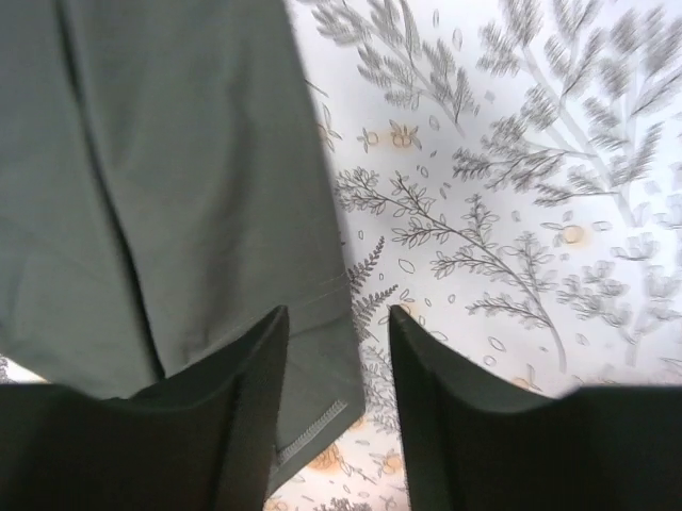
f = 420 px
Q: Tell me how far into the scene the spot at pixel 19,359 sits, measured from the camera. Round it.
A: 0.31 meters.
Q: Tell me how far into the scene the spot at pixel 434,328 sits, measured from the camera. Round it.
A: 0.23 meters.
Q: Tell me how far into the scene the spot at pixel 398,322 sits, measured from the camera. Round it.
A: 0.13 meters.
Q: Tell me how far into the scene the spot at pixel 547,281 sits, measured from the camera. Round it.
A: 0.21 meters.
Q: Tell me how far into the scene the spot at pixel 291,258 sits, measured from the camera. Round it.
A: 0.24 meters.
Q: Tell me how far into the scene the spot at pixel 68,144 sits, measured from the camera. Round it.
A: 0.24 meters.
